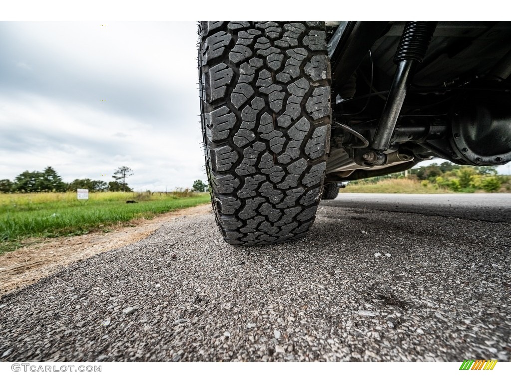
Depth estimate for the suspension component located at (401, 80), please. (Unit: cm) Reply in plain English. By my estimate, the suspension component located at (401, 80) is 59.6 cm from the camera.
